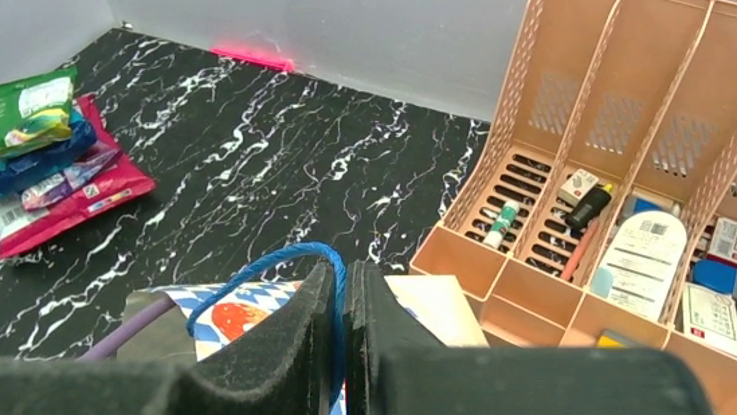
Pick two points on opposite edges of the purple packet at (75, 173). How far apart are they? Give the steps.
Real span ≈ 12.7 cm
Edges: (25, 207), (115, 147)
Span in the image = sqrt((115 - 25)^2 + (207 - 147)^2) = 108 px
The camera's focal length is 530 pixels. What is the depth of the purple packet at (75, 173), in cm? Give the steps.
Distance = focal length * real span / span in the image = 530 * 12.7 / 108 = 62.3 cm
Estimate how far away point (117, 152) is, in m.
0.69
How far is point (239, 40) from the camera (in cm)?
92.8
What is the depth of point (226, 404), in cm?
4.3
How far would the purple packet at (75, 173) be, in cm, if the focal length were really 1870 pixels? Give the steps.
Distance = focal length * real span / span in the image = 1870 * 12.7 / 108 = 219.9 cm
